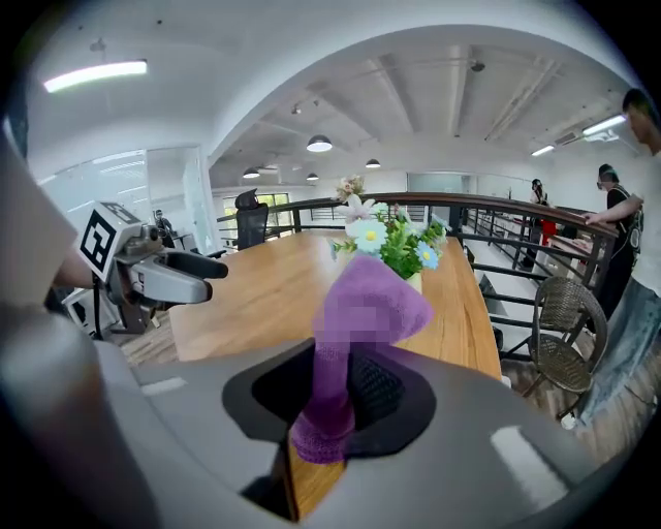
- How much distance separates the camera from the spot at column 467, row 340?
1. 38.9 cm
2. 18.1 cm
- 2. 18.1 cm
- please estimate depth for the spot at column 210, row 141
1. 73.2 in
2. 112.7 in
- 1. 73.2 in
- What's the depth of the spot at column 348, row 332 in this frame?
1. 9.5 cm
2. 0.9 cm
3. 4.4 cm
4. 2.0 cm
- 1. 9.5 cm
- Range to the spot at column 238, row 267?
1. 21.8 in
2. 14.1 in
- 1. 21.8 in
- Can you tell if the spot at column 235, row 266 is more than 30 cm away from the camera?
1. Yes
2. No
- 1. Yes
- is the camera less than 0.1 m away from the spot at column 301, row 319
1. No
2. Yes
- 1. No
